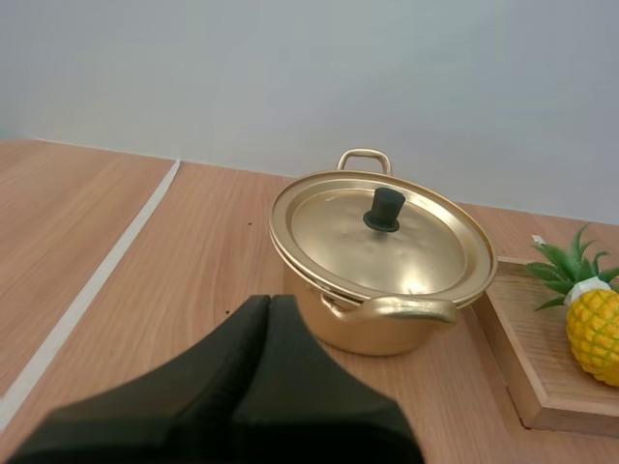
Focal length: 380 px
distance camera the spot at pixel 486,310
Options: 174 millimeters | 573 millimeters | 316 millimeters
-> 316 millimeters
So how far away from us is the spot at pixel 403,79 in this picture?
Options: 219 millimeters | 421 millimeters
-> 421 millimeters
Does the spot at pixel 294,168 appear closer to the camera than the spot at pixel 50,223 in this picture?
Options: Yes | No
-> No
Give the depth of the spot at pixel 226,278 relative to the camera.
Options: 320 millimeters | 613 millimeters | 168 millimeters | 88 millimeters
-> 320 millimeters
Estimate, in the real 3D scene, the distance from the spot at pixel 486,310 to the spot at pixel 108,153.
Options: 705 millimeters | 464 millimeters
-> 464 millimeters
